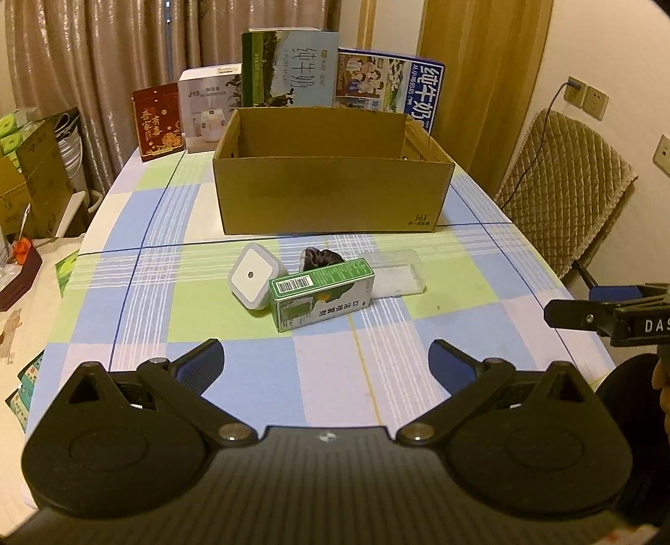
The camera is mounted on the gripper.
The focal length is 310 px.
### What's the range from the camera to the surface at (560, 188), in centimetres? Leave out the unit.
74.8

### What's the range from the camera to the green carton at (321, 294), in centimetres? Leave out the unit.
32.8

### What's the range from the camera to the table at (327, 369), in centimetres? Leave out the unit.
31.7

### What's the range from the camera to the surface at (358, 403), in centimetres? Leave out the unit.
29.1

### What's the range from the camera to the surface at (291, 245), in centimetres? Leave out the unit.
45.3

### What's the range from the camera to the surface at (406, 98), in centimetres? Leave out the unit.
68.2

